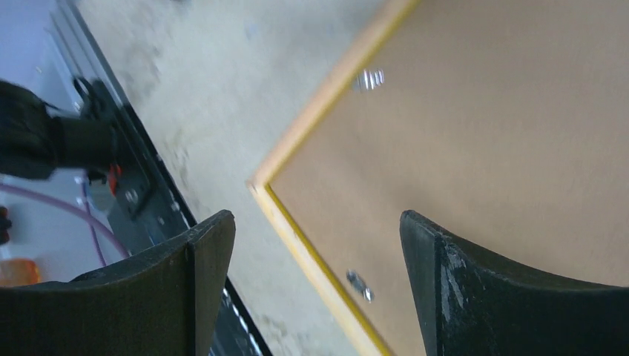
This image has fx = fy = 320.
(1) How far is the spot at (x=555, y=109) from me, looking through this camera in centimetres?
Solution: Approximately 16 cm
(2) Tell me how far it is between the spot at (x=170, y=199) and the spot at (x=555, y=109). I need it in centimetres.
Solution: Approximately 35 cm
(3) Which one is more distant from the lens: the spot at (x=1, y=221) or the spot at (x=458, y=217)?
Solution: The spot at (x=1, y=221)
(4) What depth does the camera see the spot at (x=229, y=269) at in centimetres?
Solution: Approximately 31 cm
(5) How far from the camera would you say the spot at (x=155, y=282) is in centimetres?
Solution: Approximately 8 cm
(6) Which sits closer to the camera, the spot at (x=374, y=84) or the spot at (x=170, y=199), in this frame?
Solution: The spot at (x=374, y=84)
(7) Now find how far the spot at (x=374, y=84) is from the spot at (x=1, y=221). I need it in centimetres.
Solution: Approximately 79 cm
